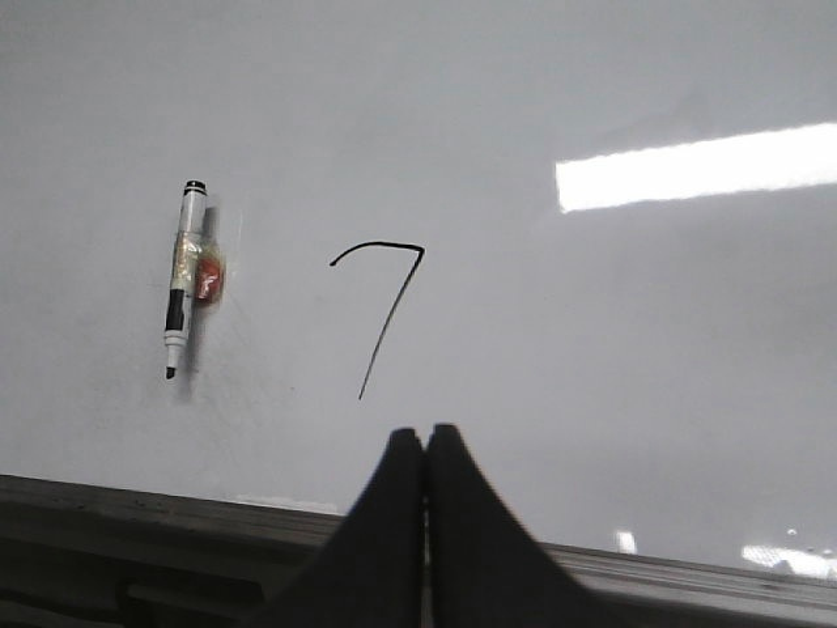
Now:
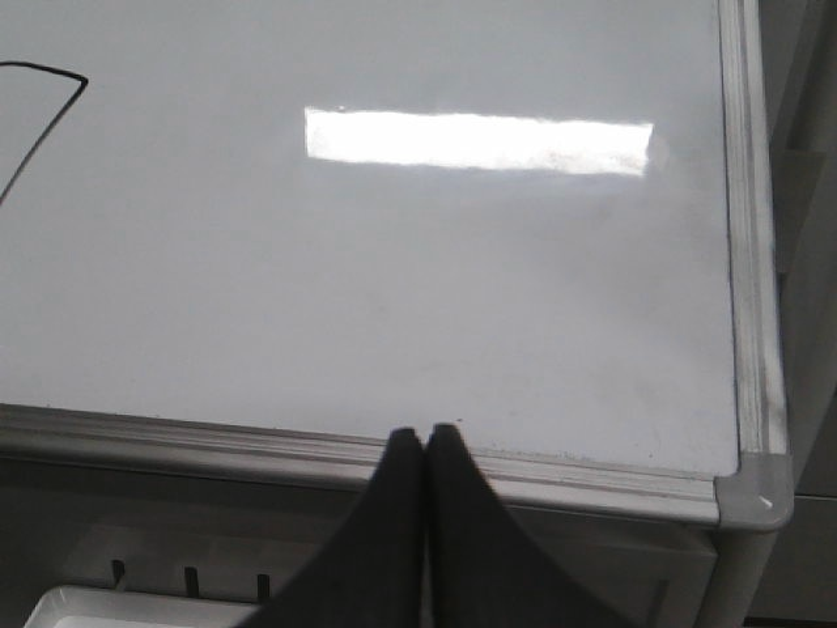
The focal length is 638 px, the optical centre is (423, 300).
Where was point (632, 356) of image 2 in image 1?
out of view
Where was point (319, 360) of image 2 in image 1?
[653, 486]
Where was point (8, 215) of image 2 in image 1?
[378, 368]
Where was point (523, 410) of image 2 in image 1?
out of view
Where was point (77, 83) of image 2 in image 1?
[416, 253]
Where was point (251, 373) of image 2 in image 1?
[590, 499]
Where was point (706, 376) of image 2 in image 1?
out of view
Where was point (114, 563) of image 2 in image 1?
out of view
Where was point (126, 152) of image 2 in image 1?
[457, 306]
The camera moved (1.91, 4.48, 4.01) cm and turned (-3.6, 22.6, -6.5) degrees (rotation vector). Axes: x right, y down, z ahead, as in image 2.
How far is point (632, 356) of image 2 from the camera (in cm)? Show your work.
In image 1: out of view, so can't triangulate
Depth ~ 28.2 cm
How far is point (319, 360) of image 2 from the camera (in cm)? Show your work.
In image 1: (653, 486)
Lens distortion: small
Corrected for the turn = (653, 486) rotated by (3.6, -22.6, 6.5) degrees = (373, 444)
Parallax in y = 444 - 360 = 84 px
Pixels from centre = 444 - 300 = 144 px
Depth = (focal length * move down - pixels from centre * move ahead) / parallax = (638 * 4.48 - 144 * 4.01) / 84 = (2858.24 - 577.44) / 84 = 2280.8 / 84 = 27.2 cm
